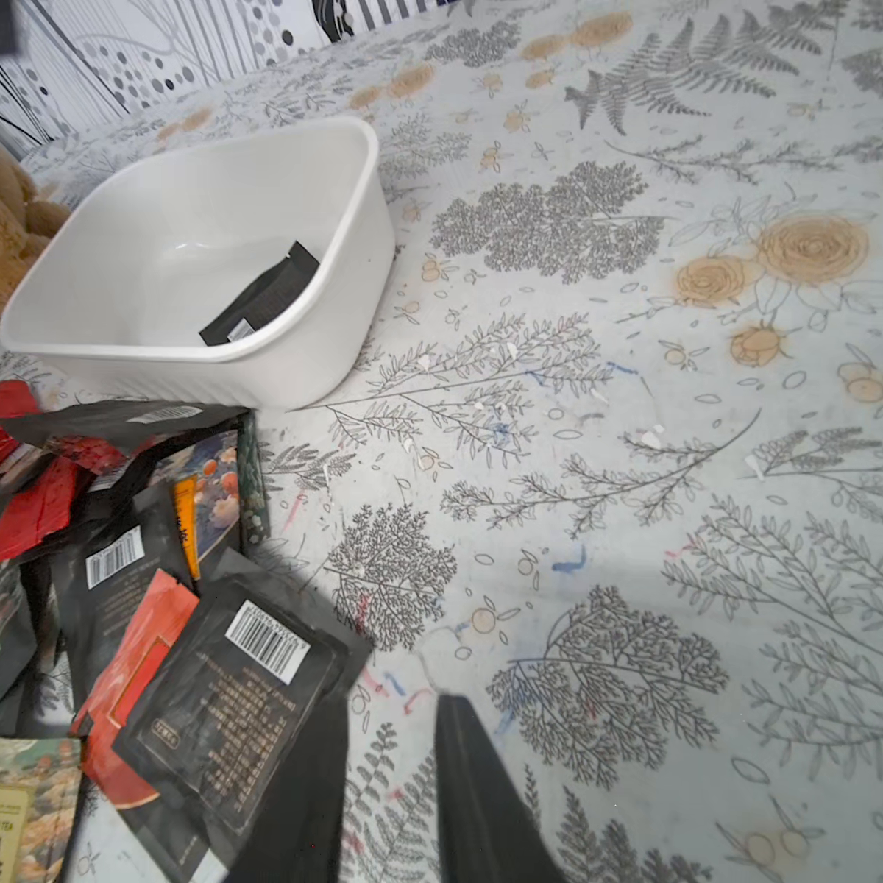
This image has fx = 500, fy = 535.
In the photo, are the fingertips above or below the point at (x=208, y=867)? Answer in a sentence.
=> The fingertips appear above the point at (x=208, y=867) in the photo.
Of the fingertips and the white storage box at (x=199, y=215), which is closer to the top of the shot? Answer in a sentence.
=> The white storage box at (x=199, y=215) is closer to the top edge than the fingertips.
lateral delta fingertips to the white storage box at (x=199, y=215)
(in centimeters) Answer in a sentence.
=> That's 15cm left.
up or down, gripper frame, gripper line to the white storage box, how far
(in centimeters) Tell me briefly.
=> Should be 6cm up.
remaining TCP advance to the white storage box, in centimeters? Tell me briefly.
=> 34cm ahead.
